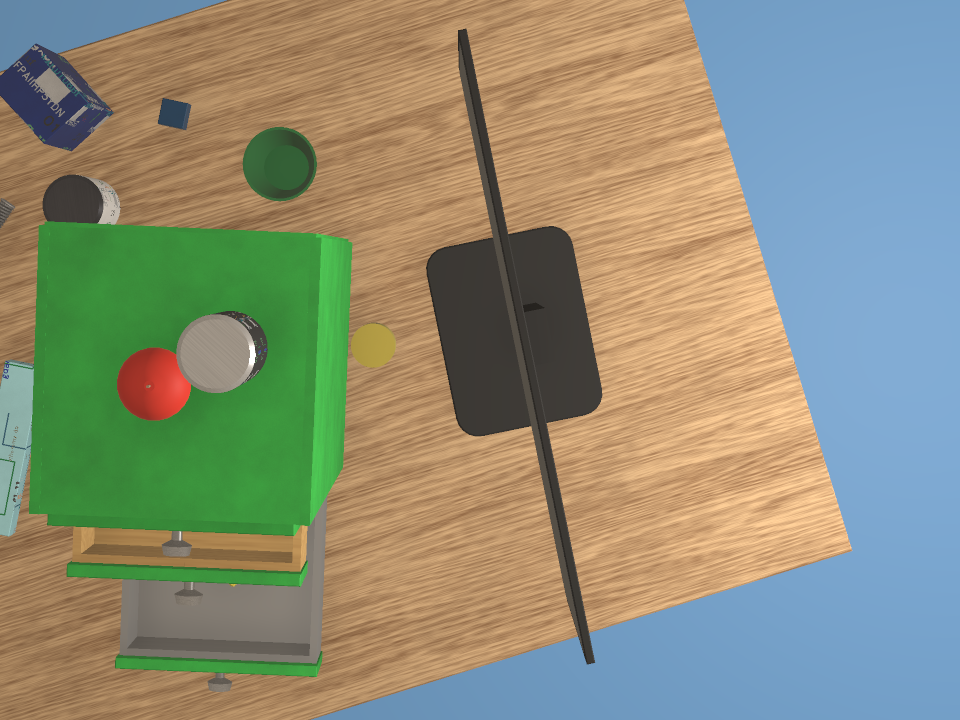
Q1. Estimate the distance between the camera and the cylinder located at (373,345). A rough figure will do. Tell me briefly.
A1. Close to 2.4 metres.

Q2. Estimate the distance that separates the surface at (568,330) and the monitor located at (490,339). A rough figure will do. Tell me briefly.
A2. I'd say 0.1 metres.

Q3. From the camera's point of view, how much farther is the surface at (683,34) than the surface at (106,549)? A rough figure will do. Tell me briefly.
A3. 0.3 metres, approximately.

Q4. Report the depth value at the monitor located at (490,339). A rough figure will do. Tell me briefly.
A4. I'd estimate 2.4 metres.

Q5. Depth estimate for the surface at (568,330), please. A rough figure will do. Tell me briefly.
A5. Maybe 2.4 metres.

Q6. What distance separates the can located at (81,201) from the camera? A rough figure will do. Tell me briefly.
A6. Approximately 2.3 metres.

Q7. how far away is the surface at (261,599) from the camera in this shot
A rough figure will do. Tell me briefly.
A7. Roughly 2.4 metres.

Q8. Find the distance between the surface at (158,632) and the camera. A rough figure will do. Tell me briefly.
A8. I'd estimate 2.4 metres.

